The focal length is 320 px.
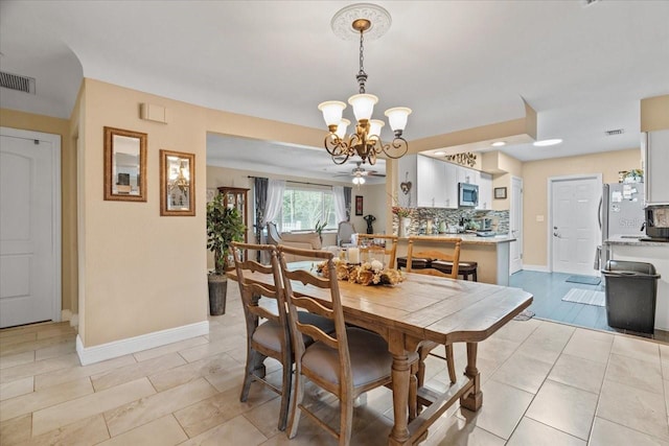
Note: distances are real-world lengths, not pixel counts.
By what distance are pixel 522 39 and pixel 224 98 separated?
105 inches

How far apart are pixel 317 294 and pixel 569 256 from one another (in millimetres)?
6817

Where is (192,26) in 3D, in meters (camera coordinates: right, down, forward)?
(-0.95, -1.32, 2.12)

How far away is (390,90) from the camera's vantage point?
10.2ft

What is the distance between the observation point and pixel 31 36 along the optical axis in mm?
2229

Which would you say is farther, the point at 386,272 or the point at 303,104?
the point at 303,104

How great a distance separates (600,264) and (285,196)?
6797 millimetres

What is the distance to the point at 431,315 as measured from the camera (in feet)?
4.62

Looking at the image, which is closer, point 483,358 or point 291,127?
point 483,358

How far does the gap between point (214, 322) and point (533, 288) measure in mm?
4952

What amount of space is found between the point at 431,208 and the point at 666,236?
2.86 metres

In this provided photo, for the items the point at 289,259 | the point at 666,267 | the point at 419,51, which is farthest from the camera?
the point at 289,259

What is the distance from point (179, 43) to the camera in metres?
2.32

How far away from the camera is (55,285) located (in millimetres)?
3561

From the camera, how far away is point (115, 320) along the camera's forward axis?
2.73 meters

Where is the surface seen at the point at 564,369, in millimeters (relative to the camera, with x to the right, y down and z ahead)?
(1809, 1148, 2473)

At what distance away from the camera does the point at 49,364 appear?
102 inches

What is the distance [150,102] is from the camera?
2.88 meters

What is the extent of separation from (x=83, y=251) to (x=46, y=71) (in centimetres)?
161

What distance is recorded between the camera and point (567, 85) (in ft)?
9.75

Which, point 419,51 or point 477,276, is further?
point 477,276

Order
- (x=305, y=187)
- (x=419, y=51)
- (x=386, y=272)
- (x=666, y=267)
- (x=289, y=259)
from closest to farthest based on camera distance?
(x=386, y=272)
(x=419, y=51)
(x=666, y=267)
(x=289, y=259)
(x=305, y=187)

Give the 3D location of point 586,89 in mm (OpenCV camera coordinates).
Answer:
(2480, -1314, 3096)
